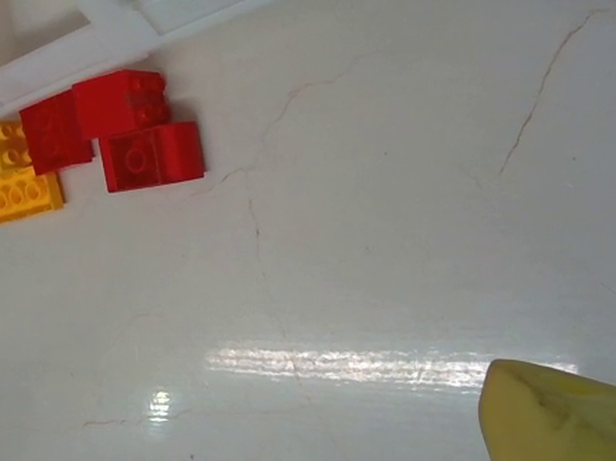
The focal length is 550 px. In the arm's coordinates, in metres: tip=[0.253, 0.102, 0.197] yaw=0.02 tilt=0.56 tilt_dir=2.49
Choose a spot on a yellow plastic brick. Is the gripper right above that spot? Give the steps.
Yellow plastic brick: at (22, 195)
Going straight down, the gripper lands at: (408, 215)
Error right in the picture ≈ -0.240 m
Error up in the picture ≈ -0.004 m
Picture right, in the arm's axes = (cos(yaw), sin(yaw)) = (cos(0.02), sin(0.02)) = (1.000, 0.020)
Picture up, in the arm's axes = (-sin(yaw), cos(yaw)) = (-0.020, 1.000)
Move = error right × picture right + error up × picture up = -0.240 × (1.000, 0.020) + (-0.004) × (-0.020, 1.000) = (-0.240, -0.009) m
New position = tip + move = (0.253, 0.102) + (-0.240, -0.009) = (0.013, 0.093) m
Length of the move = √((-0.240)² + (-0.009)²) = 0.240 m
Lined up (within 0.02 m)? 0.240 ≥ 0.02, so no
